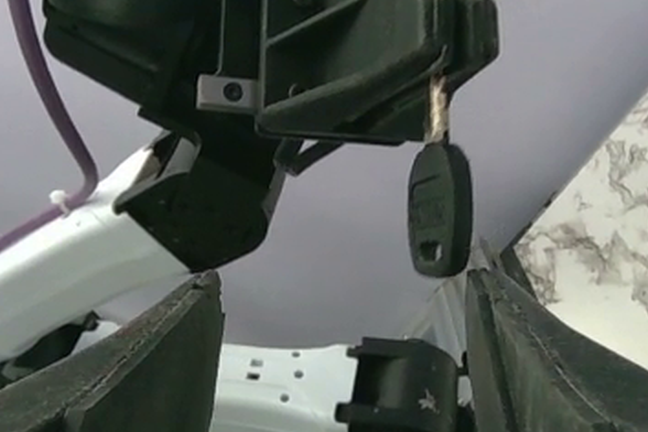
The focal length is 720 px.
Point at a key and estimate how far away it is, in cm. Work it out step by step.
Position in the image: (440, 207)
Opposite edges: (441, 77), (441, 277)
Size in pixels = 277 - 77 = 200 px
Actual size ≈ 4.3 cm
Depth = focal length * actual size / size in pixels = 720 * 4.3 / 200 = 15.5 cm
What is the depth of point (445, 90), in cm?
15.5
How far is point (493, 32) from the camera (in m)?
0.146
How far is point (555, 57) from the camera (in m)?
0.680
